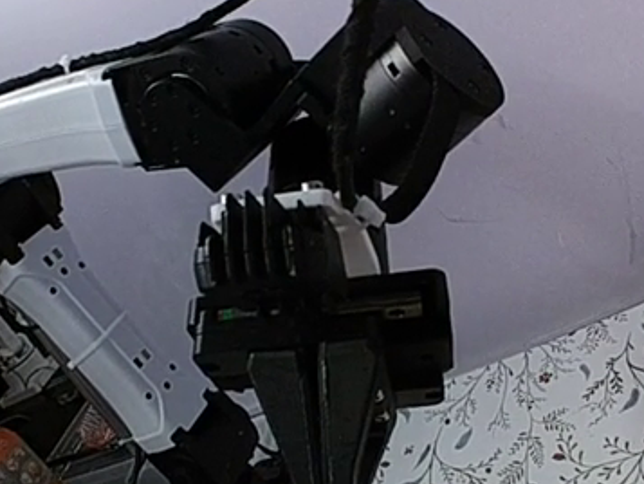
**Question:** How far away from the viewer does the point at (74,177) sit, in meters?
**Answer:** about 0.668 m

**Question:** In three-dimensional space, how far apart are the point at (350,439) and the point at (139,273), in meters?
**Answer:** about 0.558 m

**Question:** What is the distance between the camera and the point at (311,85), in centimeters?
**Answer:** about 26.0 cm

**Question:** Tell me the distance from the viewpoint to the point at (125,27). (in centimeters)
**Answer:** about 58.1 cm

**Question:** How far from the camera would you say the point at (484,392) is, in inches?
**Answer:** about 22.0 in

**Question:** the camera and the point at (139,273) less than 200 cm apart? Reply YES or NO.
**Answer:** YES

